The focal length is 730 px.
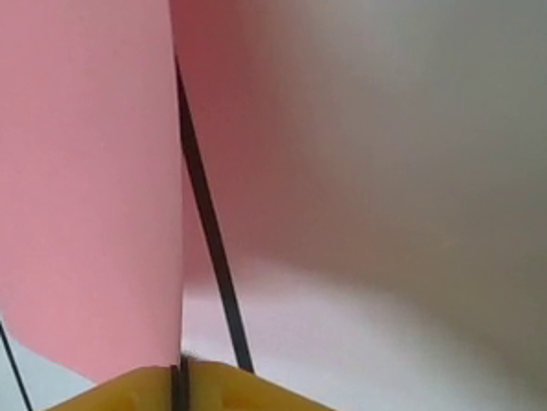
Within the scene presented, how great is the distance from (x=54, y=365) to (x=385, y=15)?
0.461 feet

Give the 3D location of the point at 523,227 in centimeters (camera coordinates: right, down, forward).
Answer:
(2.7, 0.2, 8.4)

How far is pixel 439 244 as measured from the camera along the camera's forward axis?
0.302ft

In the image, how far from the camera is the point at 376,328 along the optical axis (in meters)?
0.106

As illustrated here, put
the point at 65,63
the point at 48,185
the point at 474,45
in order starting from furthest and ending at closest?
the point at 48,185 > the point at 65,63 > the point at 474,45

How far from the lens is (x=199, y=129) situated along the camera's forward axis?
110 millimetres

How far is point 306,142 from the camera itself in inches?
3.86

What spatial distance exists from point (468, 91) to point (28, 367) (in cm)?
15.9

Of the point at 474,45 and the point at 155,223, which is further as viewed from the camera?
the point at 155,223

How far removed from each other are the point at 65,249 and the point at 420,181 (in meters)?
0.088

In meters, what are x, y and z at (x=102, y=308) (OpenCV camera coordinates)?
(-0.036, 0.022, 0.153)

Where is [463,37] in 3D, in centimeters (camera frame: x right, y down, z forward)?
(2.0, -1.8, 7.8)

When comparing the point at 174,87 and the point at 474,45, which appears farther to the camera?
the point at 174,87

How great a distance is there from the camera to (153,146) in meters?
0.117

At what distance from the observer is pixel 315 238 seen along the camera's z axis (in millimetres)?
105

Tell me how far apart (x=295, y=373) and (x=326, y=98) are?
50 millimetres

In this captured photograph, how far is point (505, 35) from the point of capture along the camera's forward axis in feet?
0.247

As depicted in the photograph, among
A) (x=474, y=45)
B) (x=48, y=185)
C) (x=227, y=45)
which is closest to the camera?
(x=474, y=45)

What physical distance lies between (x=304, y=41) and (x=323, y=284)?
0.119ft

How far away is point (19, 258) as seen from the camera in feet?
0.558

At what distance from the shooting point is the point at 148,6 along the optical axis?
0.338 feet

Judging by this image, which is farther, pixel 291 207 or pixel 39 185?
pixel 39 185
